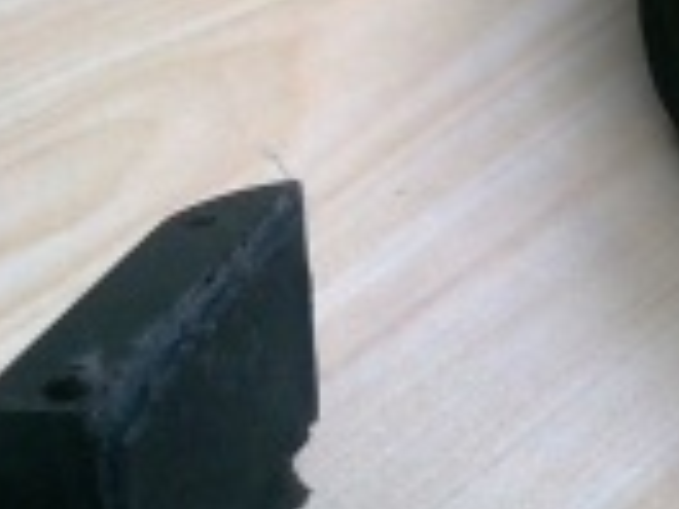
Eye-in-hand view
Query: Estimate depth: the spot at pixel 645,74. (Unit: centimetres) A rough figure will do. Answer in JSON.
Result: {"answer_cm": 21}
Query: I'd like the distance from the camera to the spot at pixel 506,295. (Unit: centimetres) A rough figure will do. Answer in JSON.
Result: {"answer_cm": 18}
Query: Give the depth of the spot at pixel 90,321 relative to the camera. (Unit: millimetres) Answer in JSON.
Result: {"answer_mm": 82}
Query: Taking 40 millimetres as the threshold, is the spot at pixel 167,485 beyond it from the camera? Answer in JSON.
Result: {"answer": true}
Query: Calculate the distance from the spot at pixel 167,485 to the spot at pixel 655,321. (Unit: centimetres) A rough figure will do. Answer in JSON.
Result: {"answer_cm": 12}
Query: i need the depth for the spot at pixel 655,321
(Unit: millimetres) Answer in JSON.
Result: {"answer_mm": 177}
